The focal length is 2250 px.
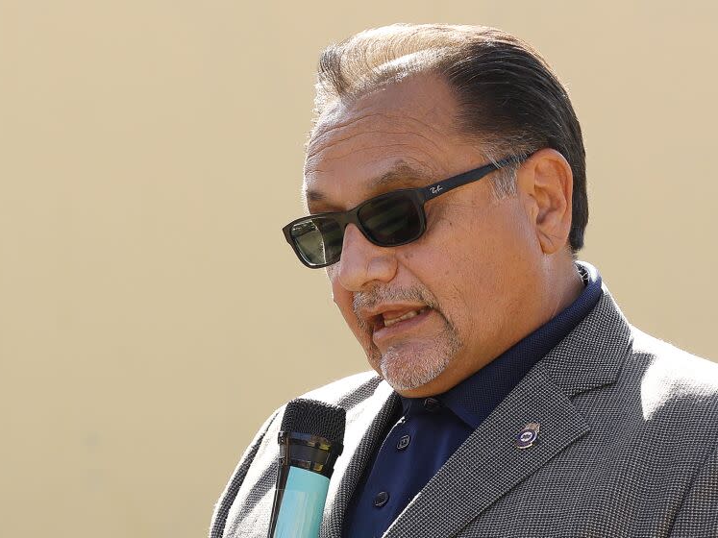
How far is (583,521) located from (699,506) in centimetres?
26

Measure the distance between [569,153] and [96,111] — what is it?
5762 millimetres

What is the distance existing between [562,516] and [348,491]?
3.55 feet

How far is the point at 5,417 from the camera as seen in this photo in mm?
10601

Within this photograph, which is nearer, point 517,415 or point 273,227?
point 517,415

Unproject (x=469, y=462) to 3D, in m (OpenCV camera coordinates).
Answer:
(0.23, 0.40, 4.60)

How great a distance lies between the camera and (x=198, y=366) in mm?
10828

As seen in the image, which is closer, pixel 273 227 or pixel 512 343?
pixel 512 343

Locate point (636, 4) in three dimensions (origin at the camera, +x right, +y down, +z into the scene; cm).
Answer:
(135, -129, 1095)

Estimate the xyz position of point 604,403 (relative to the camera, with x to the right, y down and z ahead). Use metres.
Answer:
(0.51, 0.28, 4.63)

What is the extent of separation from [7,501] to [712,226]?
3.59 metres

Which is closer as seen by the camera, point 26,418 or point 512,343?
point 512,343

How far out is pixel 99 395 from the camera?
10.7 m

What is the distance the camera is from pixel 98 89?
10.9m

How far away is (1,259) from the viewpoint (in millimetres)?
10741

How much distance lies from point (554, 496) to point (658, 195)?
6.66 m

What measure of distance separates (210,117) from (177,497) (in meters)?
1.86

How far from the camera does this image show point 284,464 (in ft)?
14.7

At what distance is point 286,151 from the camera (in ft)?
36.4

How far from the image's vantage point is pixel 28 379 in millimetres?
10679

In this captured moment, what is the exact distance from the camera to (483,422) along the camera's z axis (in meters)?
4.75
